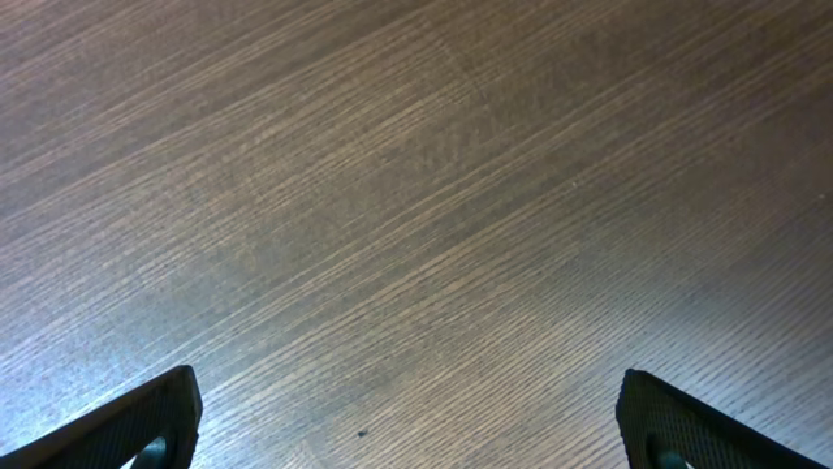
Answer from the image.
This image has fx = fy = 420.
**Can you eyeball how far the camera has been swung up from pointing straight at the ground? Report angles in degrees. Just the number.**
6

